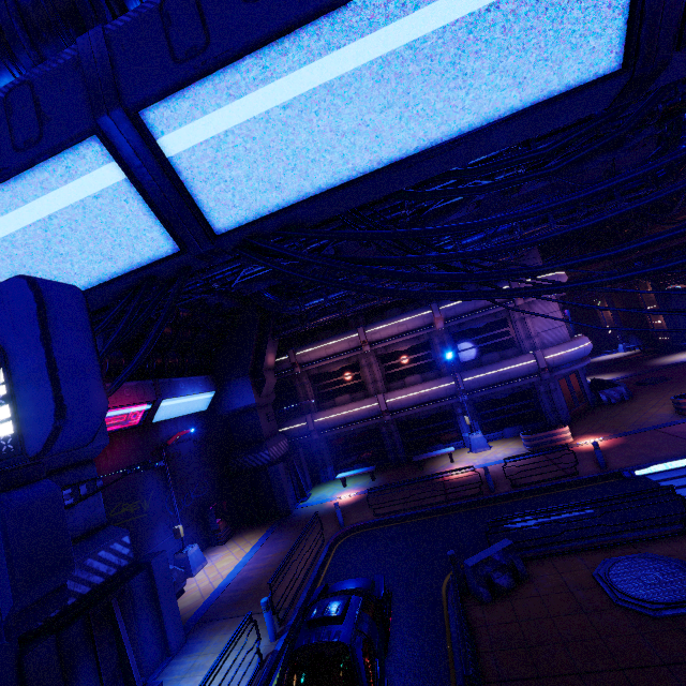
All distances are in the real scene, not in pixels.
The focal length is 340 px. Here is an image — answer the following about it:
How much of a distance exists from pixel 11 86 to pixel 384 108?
3.93 metres

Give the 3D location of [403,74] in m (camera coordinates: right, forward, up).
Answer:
(0.58, 3.28, 2.57)

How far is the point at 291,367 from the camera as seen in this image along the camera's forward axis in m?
24.0

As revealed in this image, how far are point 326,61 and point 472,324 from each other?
20.9 m

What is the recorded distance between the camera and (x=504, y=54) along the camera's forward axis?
321 cm

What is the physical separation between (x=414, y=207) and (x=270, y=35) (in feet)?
16.7

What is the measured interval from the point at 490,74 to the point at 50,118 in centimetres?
440

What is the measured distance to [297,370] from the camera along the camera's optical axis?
2359cm

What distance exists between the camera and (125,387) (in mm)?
14539

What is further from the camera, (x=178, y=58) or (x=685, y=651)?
(x=685, y=651)

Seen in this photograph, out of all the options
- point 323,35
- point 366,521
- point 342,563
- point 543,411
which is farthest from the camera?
point 543,411

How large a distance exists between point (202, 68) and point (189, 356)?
18140mm

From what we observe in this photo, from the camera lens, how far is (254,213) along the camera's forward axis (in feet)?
13.3

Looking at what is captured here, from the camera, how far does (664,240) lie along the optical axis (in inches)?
130

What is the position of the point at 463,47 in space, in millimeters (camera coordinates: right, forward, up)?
(1115, 3172, 2731)

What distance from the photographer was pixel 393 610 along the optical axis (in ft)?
31.3

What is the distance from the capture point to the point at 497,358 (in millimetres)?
21609

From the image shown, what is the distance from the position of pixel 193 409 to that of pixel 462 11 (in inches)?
797

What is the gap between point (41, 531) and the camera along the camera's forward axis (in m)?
1.75

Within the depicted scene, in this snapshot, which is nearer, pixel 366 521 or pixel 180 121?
pixel 180 121

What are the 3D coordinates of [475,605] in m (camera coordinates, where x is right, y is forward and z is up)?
(3.32, 8.60, -6.57)

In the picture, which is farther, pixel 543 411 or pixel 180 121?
pixel 543 411

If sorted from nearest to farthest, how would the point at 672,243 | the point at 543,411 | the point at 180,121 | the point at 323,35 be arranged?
the point at 323,35
the point at 180,121
the point at 543,411
the point at 672,243
